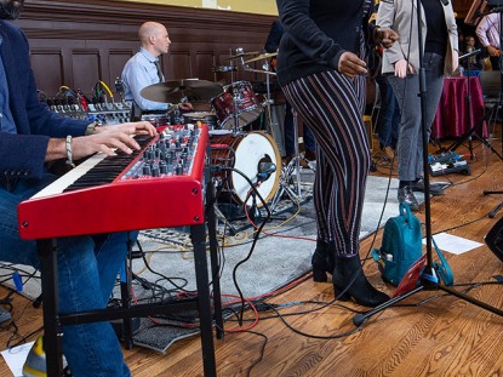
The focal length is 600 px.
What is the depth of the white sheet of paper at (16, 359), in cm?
211.7
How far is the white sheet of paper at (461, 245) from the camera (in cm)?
327.3
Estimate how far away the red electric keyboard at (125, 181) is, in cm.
113.7
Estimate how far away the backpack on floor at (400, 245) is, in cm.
266.4
